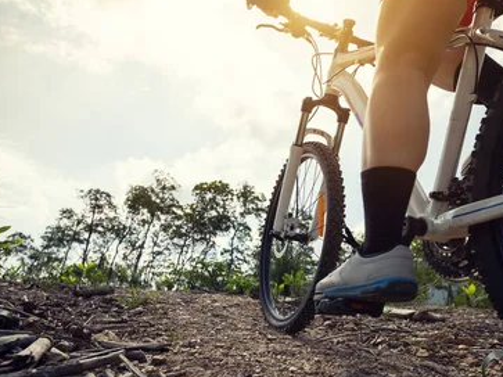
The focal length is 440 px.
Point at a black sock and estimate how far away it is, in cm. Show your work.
Pixel: (384, 207)
Edge pixels: (376, 252), (391, 167)
Span in the image = √((391 - 376)² + (252 - 167)²) = 86 px
Physical span ≈ 17.3 cm
Distance from the camera = focal length · physical span / span in the image = 440 · 17.3 / 86 = 88.5 cm
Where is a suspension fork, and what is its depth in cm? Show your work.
Pixel: (298, 151)
Edge pixels: (275, 232), (333, 92)
Span in the image = √((333 - 275)² + (232 - 92)²) = 152 px
Physical span ≈ 52.7 cm
Distance from the camera = focal length · physical span / span in the image = 440 · 52.7 / 152 = 152.6 cm
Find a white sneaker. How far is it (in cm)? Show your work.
Pixel: (373, 277)
Edge pixels: (316, 287), (412, 272)
Span in the image = √((412 - 316)² + (287 - 272)²) = 97 px
Physical span ≈ 18.9 cm
Distance from the camera = focal length · physical span / span in the image = 440 · 18.9 / 97 = 85.7 cm
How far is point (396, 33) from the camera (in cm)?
87.8
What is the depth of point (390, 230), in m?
0.879
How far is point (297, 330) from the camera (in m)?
1.200
